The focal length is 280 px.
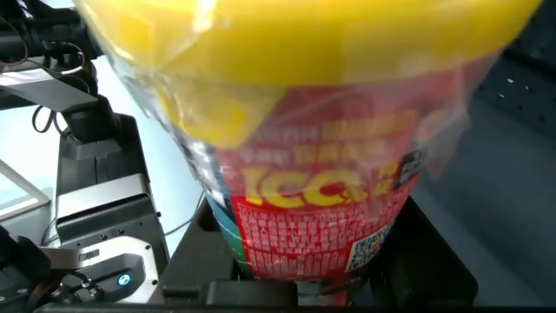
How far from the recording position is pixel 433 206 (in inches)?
10.02

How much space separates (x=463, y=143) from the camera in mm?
308

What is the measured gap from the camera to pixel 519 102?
11.49 inches

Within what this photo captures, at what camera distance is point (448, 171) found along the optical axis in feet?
0.923

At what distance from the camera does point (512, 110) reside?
29.9 centimetres

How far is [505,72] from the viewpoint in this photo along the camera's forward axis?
0.298 meters

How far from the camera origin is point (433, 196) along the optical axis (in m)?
0.262
